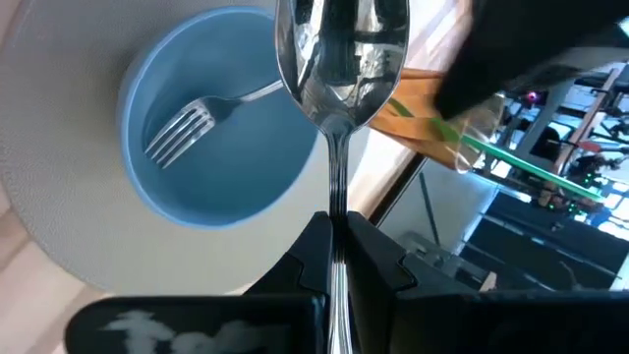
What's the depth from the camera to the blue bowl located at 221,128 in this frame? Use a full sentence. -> From the lens, the blue bowl located at 221,128 is about 0.27 metres away.
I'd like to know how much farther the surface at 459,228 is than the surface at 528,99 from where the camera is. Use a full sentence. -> Relative to the surface at 528,99, the surface at 459,228 is further back by 1.07 metres.
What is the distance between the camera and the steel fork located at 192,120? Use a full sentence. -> The camera is separated from the steel fork located at 192,120 by 0.24 metres.
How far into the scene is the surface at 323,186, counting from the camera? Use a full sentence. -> The camera is separated from the surface at 323,186 by 0.43 metres.
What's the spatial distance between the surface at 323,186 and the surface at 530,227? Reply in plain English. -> Straight-line distance, the surface at 323,186 to the surface at 530,227: 4.37 metres.
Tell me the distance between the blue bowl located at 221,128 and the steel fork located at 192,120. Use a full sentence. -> Measured in 3D, the distance from the blue bowl located at 221,128 to the steel fork located at 192,120 is 0.03 metres.
